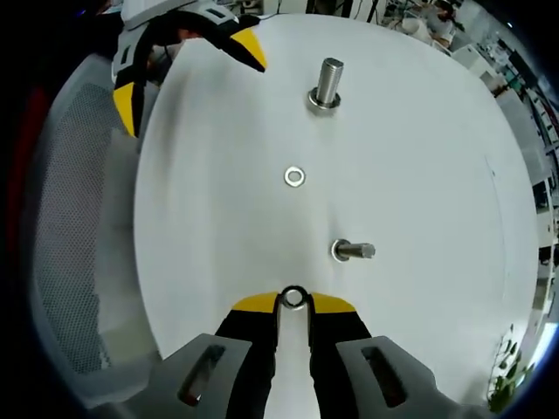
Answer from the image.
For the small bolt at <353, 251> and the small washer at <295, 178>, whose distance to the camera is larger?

My answer is the small washer.

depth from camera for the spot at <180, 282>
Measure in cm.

It's 15.1 cm away.

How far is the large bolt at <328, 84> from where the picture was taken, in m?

It's about 0.139 m away.

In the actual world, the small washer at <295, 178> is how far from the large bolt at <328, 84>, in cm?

Around 9.8 cm, point to point.

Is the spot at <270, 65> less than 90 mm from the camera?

nope

